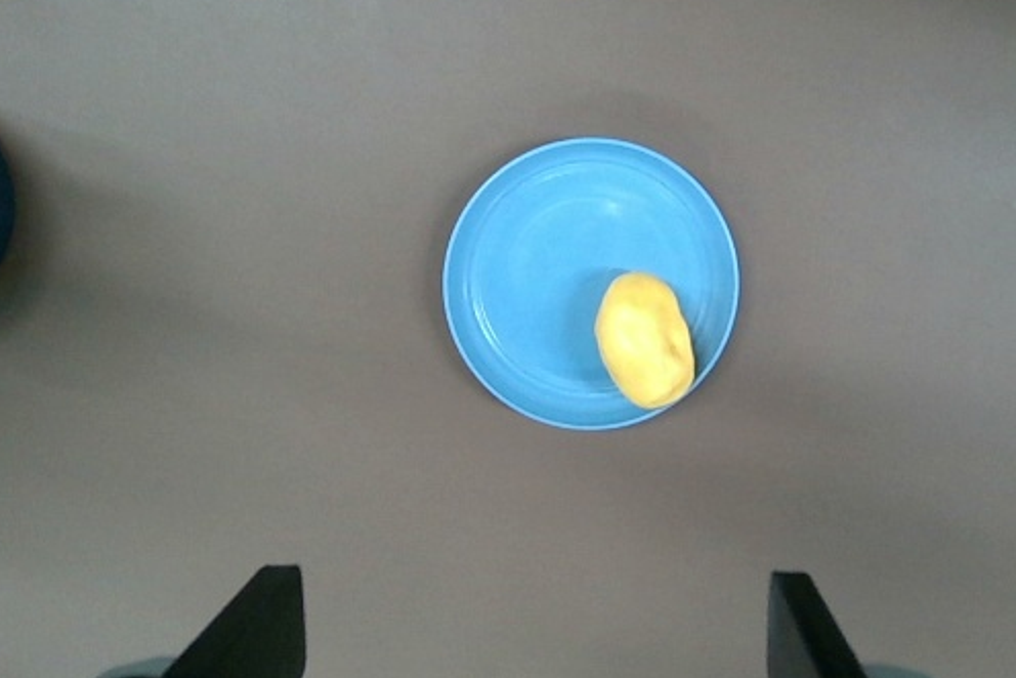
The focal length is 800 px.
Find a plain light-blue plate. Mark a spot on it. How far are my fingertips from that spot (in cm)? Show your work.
Where the fingertips would meet: at (542, 588), depth: about 16.4 cm
Plain light-blue plate: at (578, 214), depth: about 54.2 cm
Ahead = object depth - fingertip depth = 54.2 - 16.4 = 37.8 cm
Right of the fingertips: about 0.0 cm
Down from the fingertips: about -11.8 cm
Distance = sqrt(ahead^2 + right^2 + down^2) = sqrt(37.8^2 + 0.0^2 + (-11.8)^2) = 39.6 cm
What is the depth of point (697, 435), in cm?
57.3
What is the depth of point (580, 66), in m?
0.530
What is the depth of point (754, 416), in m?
0.572
